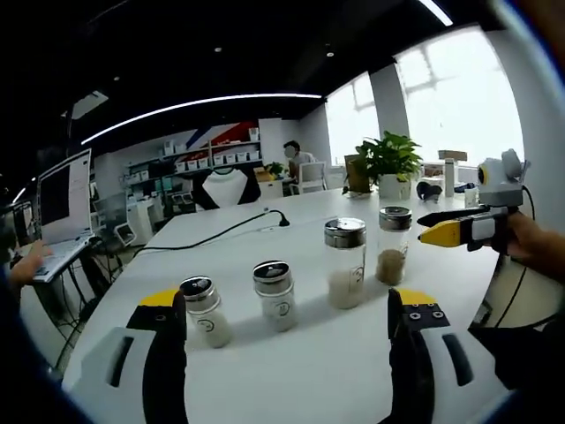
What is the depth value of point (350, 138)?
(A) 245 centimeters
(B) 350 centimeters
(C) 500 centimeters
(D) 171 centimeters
B
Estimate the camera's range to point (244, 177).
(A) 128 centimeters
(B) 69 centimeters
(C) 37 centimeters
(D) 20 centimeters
A
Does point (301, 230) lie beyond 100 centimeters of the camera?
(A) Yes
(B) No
B
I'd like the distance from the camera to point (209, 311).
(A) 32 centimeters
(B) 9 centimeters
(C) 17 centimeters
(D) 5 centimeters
C
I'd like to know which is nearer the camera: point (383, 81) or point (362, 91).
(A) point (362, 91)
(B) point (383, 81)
B
